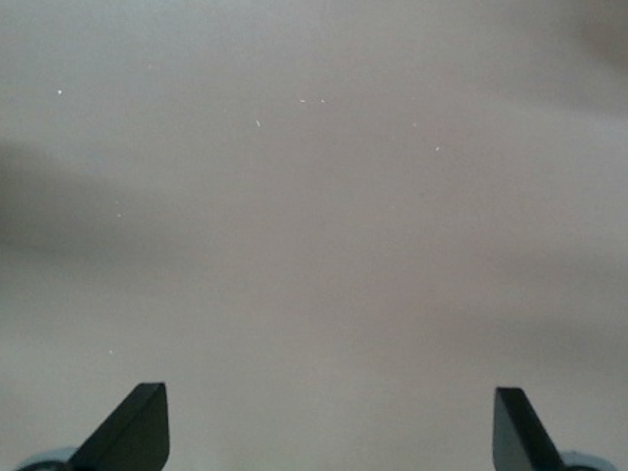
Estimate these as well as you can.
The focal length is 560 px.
the spot at (591, 341) distance to camera: 23.8 in
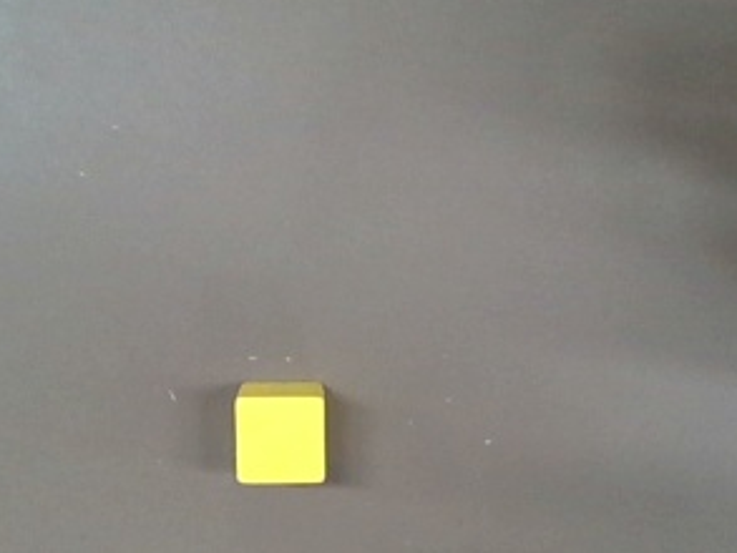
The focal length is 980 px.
the spot at (328, 182) distance to camera: 22.7 in
